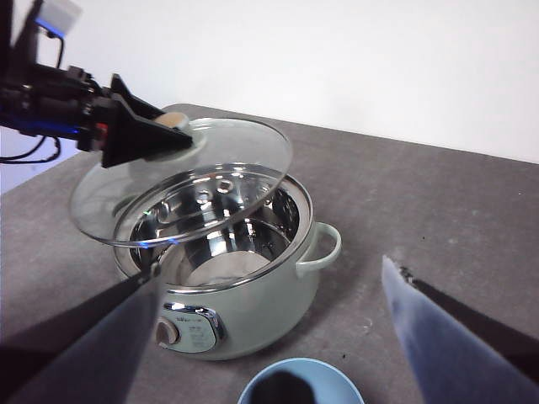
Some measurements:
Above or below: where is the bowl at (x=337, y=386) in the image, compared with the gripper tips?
below

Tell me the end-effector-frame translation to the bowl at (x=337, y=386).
right 60 millimetres; down 233 millimetres; forward 167 millimetres

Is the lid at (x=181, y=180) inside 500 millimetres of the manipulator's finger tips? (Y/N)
Y

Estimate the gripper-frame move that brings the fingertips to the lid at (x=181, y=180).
left 120 millimetres; down 79 millimetres; forward 347 millimetres

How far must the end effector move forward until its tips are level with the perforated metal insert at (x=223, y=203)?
~347 millimetres

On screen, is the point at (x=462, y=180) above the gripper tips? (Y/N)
Y

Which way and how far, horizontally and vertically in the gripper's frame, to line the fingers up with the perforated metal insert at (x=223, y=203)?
left 68 millimetres; down 111 millimetres

